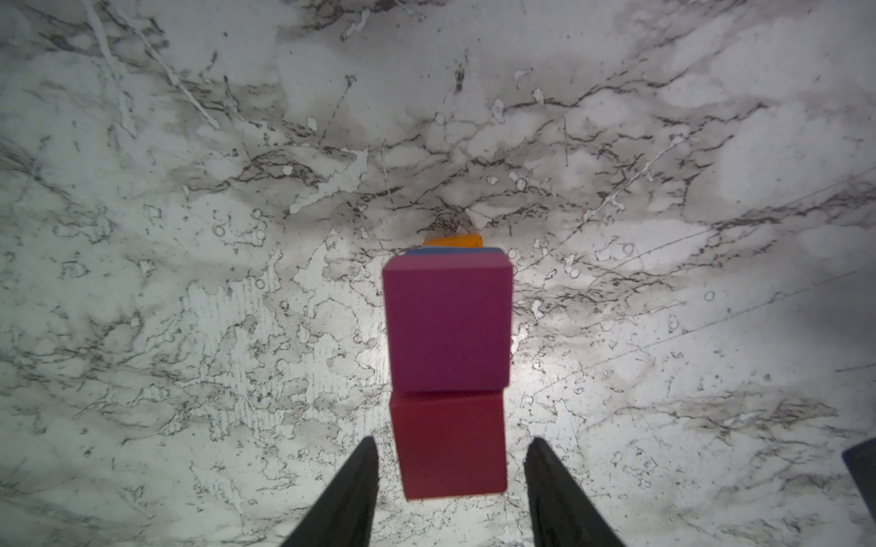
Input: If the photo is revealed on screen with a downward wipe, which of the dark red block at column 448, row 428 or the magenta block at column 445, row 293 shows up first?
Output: The magenta block.
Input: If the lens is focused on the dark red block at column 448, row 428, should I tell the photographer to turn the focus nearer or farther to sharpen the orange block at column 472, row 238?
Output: Farther.
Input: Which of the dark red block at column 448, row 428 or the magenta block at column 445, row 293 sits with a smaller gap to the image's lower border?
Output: The dark red block.
